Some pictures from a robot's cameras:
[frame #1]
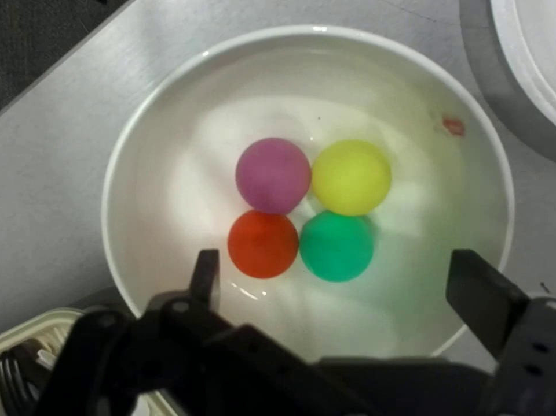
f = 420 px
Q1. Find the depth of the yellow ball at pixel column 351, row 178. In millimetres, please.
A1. 209 mm

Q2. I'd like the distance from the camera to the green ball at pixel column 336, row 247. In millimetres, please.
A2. 223 mm

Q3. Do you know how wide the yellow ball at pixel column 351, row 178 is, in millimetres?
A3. 40 mm

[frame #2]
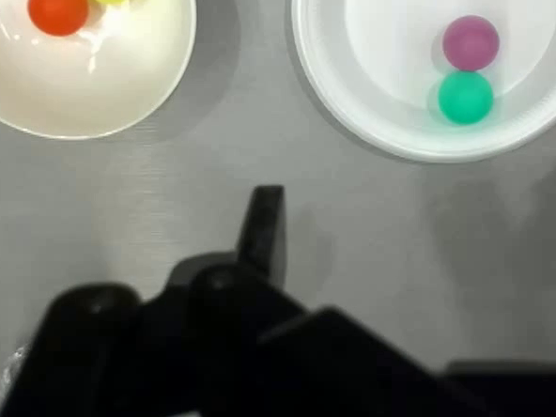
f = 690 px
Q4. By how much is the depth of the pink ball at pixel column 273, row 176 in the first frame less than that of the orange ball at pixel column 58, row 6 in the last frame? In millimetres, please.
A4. 259 mm

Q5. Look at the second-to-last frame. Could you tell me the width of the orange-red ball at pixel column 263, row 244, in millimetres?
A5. 40 mm

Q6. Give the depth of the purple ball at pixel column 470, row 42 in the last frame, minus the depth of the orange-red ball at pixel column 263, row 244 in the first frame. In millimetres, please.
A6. 238 mm

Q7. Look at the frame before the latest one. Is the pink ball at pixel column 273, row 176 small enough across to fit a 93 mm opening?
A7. yes

